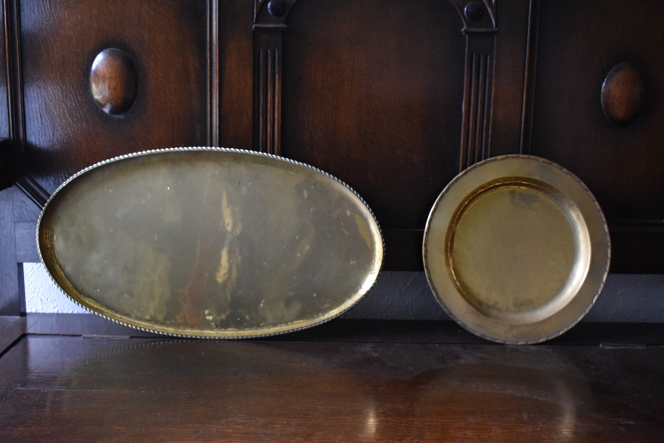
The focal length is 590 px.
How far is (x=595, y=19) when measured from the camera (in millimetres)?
1077

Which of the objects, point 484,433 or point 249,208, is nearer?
point 484,433

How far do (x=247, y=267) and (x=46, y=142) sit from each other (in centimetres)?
45

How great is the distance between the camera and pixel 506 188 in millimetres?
1078

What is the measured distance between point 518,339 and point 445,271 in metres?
0.18

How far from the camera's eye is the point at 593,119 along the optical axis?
3.62 ft

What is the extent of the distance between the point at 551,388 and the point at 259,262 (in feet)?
1.73

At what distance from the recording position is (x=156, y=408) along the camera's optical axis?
836 mm

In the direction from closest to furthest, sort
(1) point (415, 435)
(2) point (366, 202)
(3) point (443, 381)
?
(1) point (415, 435), (3) point (443, 381), (2) point (366, 202)

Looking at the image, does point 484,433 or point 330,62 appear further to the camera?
point 330,62

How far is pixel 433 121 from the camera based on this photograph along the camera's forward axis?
110cm

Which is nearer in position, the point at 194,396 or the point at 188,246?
the point at 194,396

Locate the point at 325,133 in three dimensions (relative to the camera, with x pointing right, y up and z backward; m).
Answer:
(-0.01, 0.16, -1.10)

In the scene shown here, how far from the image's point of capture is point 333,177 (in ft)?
3.44

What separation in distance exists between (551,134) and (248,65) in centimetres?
57

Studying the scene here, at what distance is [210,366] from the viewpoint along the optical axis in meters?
0.97

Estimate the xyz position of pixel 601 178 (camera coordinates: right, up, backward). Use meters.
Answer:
(0.51, 0.08, -1.12)

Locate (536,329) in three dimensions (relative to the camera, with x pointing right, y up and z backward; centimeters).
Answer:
(37, -19, -107)

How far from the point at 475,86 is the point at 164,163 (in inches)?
22.8

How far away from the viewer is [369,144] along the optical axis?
1104 millimetres

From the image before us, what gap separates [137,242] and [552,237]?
752 mm

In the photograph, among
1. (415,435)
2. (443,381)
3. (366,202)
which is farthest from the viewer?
(366,202)

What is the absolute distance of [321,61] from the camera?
3.56ft
